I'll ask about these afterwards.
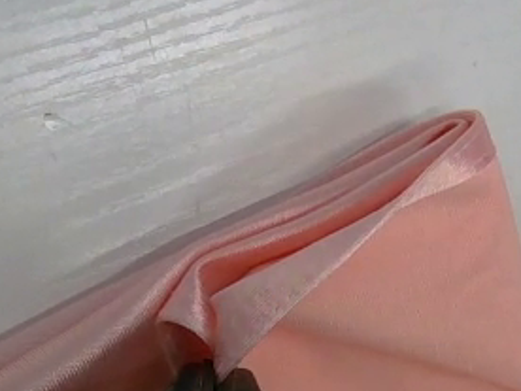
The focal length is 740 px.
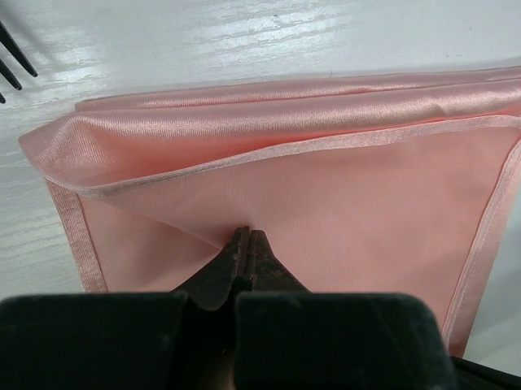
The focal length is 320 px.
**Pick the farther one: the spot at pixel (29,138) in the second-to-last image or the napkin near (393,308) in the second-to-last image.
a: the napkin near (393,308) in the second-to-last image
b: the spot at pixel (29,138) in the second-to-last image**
a

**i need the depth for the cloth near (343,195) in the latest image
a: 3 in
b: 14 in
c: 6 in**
c

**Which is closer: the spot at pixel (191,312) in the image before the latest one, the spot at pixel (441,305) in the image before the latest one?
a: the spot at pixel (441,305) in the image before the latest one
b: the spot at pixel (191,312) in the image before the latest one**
b

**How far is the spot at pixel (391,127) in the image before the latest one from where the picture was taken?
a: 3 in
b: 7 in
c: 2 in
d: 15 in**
b

